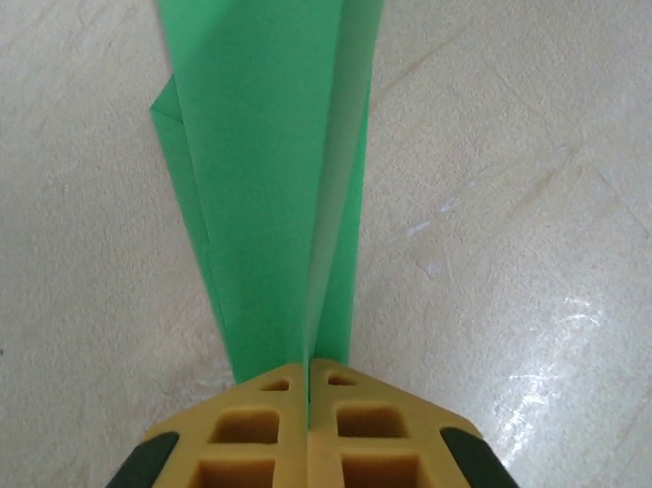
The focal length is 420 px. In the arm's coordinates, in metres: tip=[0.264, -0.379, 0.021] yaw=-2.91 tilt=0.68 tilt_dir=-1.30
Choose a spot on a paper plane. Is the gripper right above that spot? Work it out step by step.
Paper plane: pixel (269, 165)
Spot straight below the gripper: (306, 377)
Gap right in the image ≈ -0.010 m
Gap up in the image ≈ 0.051 m
Image right, in the arm's axes = (cos(yaw), sin(yaw)) = (cos(-2.91), sin(-2.91)) = (-0.973, -0.230)
Image up, in the arm's axes = (-sin(yaw), cos(yaw)) = (0.230, -0.973)
Move = gap right · image right + gap up · image up = -0.010 · (-0.973, -0.230) + 0.051 · (0.230, -0.973) = (0.021, -0.047) m
New position = tip + move = (0.264, -0.379) + (0.021, -0.047) = (0.285, -0.426) m
Length of the move = √(0.021² + (-0.047)²) = 0.051 m
Lined up (within 0.02 m)? 0.051 ≥ 0.02, so no
